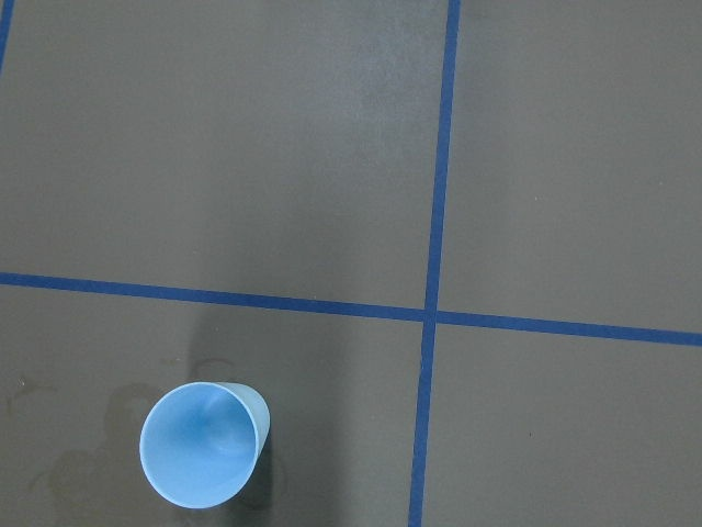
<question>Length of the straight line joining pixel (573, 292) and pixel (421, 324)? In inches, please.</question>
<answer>4.8 inches.</answer>
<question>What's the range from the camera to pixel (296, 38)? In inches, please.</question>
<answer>17.1 inches.</answer>
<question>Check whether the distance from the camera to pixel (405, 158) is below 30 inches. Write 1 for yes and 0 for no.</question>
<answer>1</answer>
